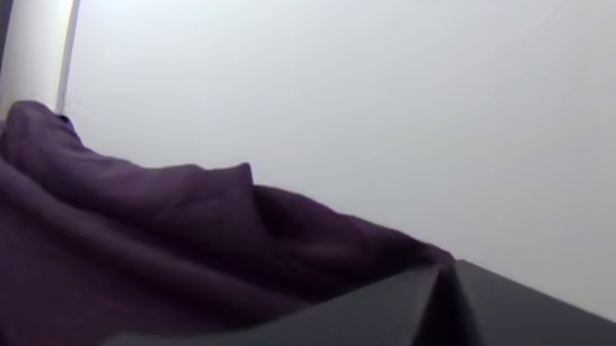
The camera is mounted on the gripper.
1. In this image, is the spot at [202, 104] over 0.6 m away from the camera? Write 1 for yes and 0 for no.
1
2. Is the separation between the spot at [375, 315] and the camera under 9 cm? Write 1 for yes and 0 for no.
1
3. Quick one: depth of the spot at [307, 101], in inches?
Roughly 32.8 in
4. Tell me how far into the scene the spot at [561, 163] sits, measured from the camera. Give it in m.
Roughly 0.619 m
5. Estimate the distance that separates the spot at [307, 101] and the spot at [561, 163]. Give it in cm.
Roughly 43.0 cm
